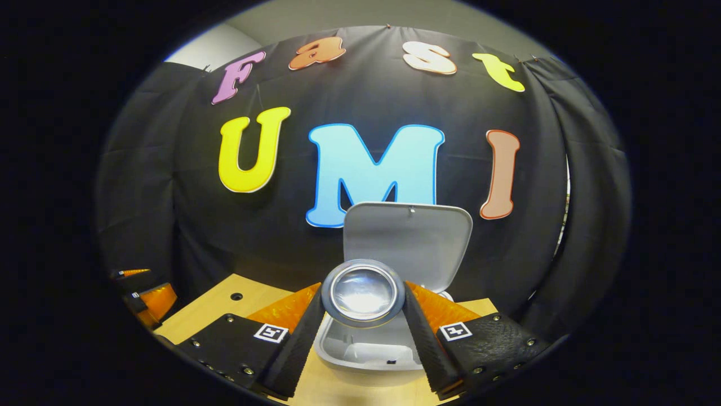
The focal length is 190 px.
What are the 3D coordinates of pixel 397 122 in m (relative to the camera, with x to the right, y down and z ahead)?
(0.093, -0.247, 0.408)

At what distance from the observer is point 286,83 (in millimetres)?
427

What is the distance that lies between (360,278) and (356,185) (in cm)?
33.8

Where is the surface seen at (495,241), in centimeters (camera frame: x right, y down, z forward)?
(42.5, 11.9, 44.6)

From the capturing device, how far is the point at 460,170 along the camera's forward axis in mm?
409

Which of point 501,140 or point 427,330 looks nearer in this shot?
point 427,330

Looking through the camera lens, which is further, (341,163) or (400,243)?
(341,163)

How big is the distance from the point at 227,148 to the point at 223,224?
31.6cm

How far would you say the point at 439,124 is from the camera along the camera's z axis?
0.394 meters

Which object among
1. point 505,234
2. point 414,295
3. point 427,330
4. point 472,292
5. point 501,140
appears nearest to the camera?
point 427,330

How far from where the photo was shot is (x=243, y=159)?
471 millimetres

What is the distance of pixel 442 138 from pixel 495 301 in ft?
2.404

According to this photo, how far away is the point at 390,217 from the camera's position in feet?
0.796

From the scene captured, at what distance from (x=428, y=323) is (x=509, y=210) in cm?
54.5

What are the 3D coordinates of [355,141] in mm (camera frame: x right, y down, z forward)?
(-14, -189, 423)

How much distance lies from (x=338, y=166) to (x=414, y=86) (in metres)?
0.345

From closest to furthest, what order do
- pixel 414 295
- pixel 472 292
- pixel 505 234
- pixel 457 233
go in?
pixel 414 295 < pixel 457 233 < pixel 505 234 < pixel 472 292

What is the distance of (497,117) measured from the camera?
0.360m

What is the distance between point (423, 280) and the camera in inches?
10.55

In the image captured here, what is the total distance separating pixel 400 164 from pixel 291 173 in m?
0.290

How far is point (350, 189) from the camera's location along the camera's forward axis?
1.434 ft

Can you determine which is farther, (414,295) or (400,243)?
(400,243)

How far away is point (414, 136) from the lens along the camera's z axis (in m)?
0.405
